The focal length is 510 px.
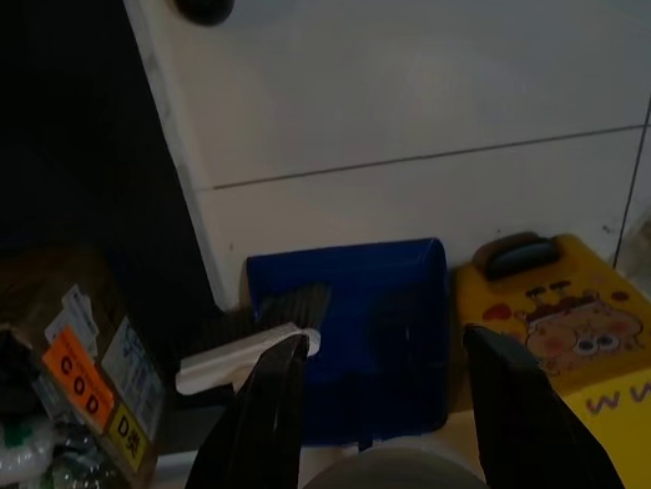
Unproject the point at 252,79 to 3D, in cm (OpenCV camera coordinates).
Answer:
(-7.4, -16.7, 51.9)

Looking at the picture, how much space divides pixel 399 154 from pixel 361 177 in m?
0.050

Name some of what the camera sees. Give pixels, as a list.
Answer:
- blue dustpan (354, 326)

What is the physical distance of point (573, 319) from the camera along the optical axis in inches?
19.83

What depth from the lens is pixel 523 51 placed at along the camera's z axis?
1.694ft

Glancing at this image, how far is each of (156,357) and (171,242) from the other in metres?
0.176

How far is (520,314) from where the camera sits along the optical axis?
0.535m

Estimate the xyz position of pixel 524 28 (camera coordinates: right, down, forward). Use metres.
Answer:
(0.200, -0.217, 0.506)

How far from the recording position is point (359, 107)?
537 mm

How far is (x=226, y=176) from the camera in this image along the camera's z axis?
0.567 metres

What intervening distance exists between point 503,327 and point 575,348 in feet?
0.250

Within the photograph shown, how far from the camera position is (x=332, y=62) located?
0.514m

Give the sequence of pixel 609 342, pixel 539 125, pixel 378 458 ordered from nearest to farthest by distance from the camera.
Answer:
pixel 378 458 < pixel 609 342 < pixel 539 125

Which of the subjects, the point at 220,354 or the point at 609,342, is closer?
the point at 609,342

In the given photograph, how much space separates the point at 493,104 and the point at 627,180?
20.4cm

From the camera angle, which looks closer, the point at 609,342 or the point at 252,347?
the point at 609,342

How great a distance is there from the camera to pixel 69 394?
490 millimetres

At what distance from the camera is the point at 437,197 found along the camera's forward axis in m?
0.592
